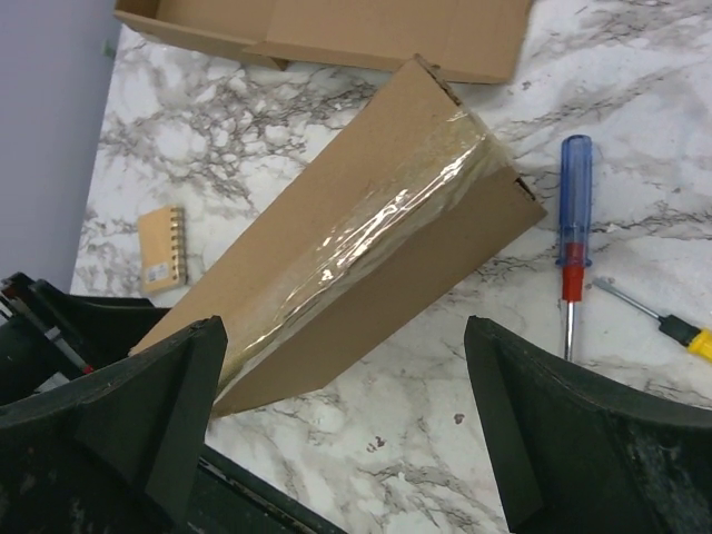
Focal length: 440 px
Would a gripper nudging the yellow-handled screwdriver at [695, 338] straight to the image's vertical midline push it left or right? Answer: left
If the yellow-handled screwdriver at [695, 338] were pushed toward the right edge of the photo, would it get horizontally farther from the blue screwdriver at [576, 149]? Answer: yes
